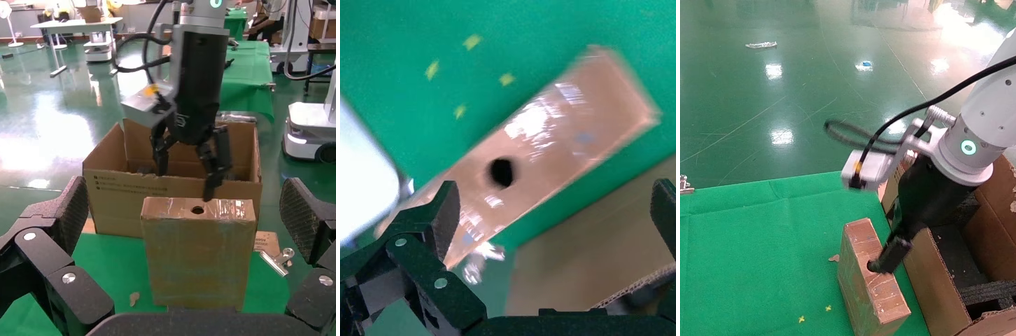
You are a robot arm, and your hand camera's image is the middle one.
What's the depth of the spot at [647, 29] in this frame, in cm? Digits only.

29.9

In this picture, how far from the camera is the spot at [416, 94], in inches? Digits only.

14.5

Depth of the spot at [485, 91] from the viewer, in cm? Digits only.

35.1

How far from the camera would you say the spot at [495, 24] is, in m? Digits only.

0.323

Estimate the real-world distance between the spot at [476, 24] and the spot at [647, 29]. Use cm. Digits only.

17.7

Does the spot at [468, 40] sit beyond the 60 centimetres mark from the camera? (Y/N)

N

